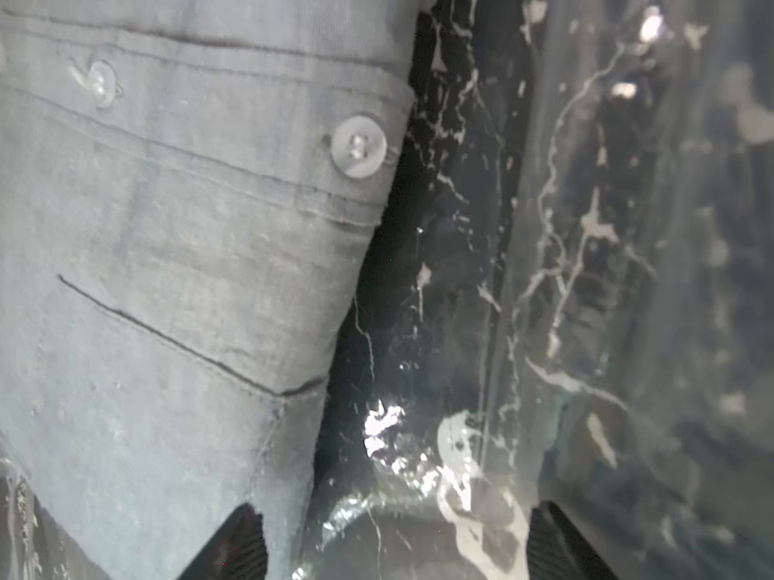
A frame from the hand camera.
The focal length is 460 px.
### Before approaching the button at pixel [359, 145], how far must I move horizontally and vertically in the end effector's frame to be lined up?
left: 0.010 meters; up: 0.065 meters

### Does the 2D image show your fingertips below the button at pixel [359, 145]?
yes

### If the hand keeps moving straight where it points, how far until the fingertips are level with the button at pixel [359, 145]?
0.037 meters

